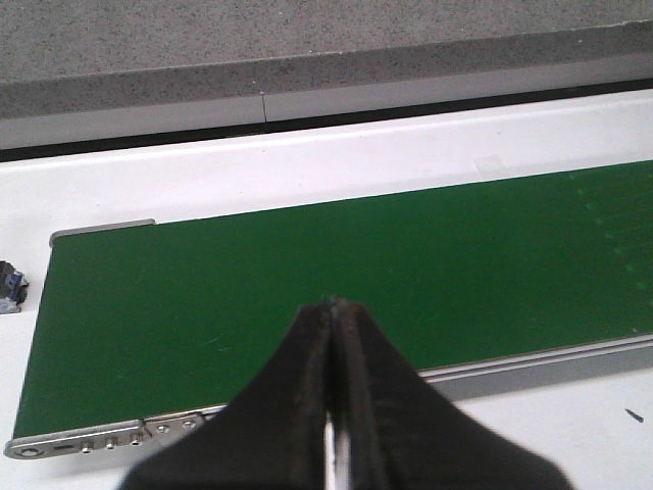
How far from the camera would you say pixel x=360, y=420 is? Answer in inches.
It's roughly 2.6 inches from the lens.
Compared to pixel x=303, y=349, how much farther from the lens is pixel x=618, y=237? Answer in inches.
11.9 inches, approximately.
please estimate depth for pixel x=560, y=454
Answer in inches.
About 14.1 inches.
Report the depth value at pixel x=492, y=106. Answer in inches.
The depth is 23.4 inches.
